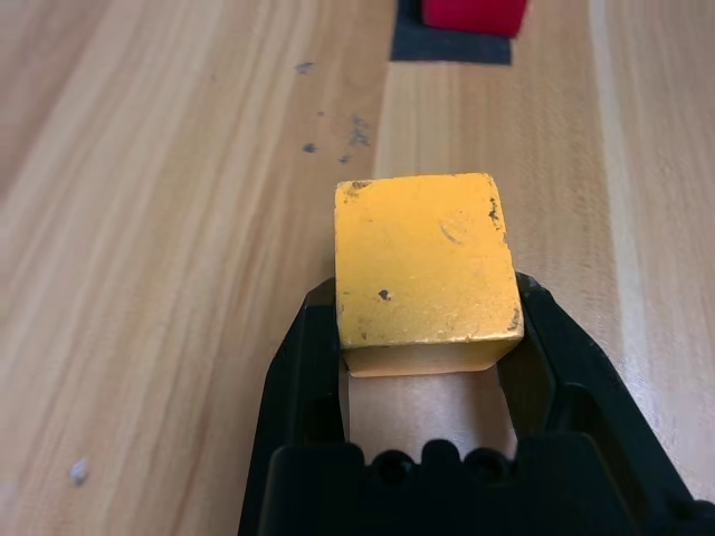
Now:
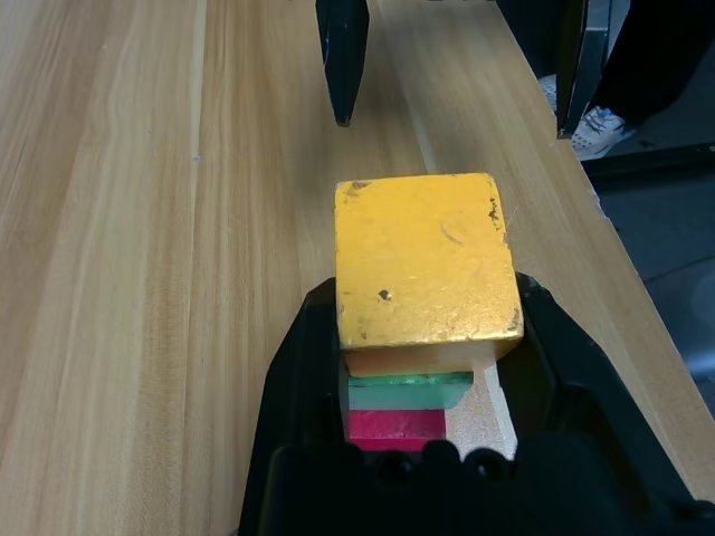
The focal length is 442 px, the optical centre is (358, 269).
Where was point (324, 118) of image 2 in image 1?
out of view
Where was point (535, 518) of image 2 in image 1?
on the gripper
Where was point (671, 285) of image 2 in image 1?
out of view
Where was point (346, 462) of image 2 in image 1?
on the gripper
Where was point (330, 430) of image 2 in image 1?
on the gripper
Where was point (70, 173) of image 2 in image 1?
out of view
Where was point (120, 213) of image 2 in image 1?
out of view
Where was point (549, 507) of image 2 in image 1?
on the gripper
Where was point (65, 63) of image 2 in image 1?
out of view
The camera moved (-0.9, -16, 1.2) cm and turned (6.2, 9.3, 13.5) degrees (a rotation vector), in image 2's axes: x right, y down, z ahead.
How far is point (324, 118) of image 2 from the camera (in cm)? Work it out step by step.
Same point in image 1: out of view, so can't triangulate
Depth by eye ≈ 28.5 cm
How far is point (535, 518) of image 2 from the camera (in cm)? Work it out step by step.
Same point in image 1: it moves with the camera, so can't triangulate
Depth by eye ≈ 5.2 cm
